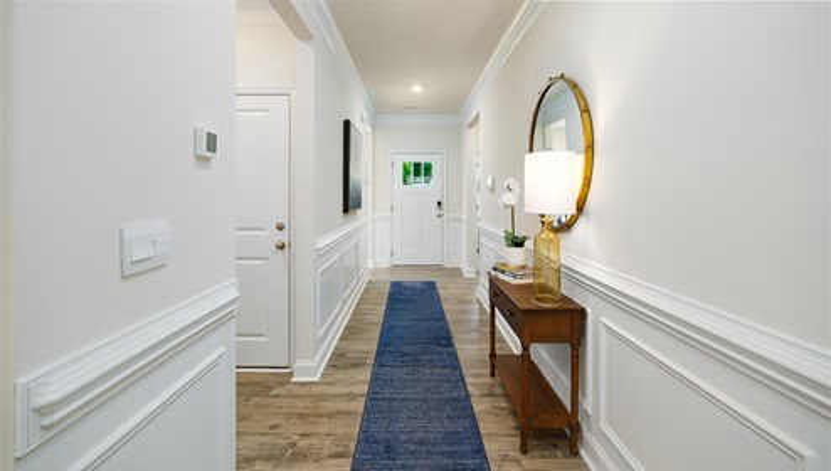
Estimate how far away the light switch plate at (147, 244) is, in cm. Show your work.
Opposite edges: (144, 220), (144, 272)
True size ≈ 11.8 cm
Apparent size = 272 − 220 = 52 px
Focal length ≈ 430 px
Depth = focal length × true size / apparent size = 430 × 11.8 / 52 = 97.6 cm
